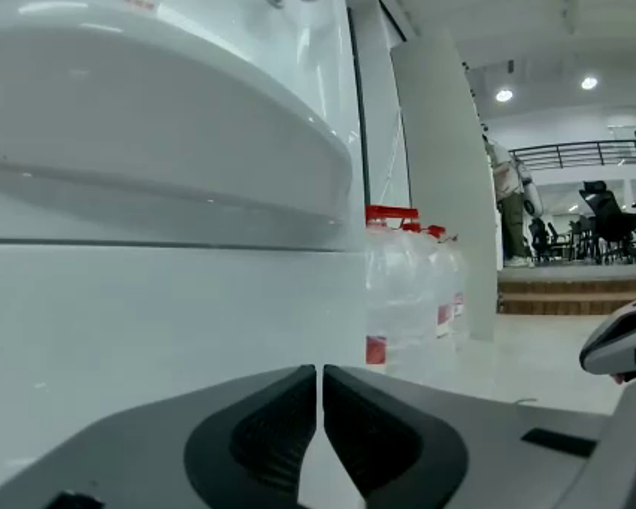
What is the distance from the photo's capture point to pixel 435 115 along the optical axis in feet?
3.425

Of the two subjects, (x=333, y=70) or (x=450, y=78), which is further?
(x=450, y=78)

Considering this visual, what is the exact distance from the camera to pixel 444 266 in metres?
0.760

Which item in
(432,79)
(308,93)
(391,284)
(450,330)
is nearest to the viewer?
(308,93)

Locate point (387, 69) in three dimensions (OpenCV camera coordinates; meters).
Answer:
(0.457, -1.215, 1.195)

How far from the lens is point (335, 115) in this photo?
179 mm

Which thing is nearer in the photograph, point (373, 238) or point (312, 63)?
point (312, 63)

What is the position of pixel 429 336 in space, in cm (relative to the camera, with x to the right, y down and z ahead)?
(23.5, 17.4, 43.4)

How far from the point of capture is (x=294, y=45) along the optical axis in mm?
160

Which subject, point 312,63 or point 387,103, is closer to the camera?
point 312,63

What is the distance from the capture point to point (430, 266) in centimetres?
46.3

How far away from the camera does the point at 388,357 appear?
38.7 centimetres

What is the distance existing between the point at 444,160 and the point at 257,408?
50.92 inches

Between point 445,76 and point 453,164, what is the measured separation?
21.83 inches

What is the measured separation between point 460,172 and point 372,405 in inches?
48.56

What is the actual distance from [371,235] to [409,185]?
0.884 meters

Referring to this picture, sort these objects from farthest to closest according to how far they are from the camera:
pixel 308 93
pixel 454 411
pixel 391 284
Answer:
pixel 391 284 → pixel 308 93 → pixel 454 411

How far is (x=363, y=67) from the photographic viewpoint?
131.0 centimetres

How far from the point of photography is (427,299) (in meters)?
0.434

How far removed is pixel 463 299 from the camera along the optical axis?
0.970m

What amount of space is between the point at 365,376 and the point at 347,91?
234mm

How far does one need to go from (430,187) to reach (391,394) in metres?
1.221

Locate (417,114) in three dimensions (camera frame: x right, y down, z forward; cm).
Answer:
(57.0, -80.5, 110.8)
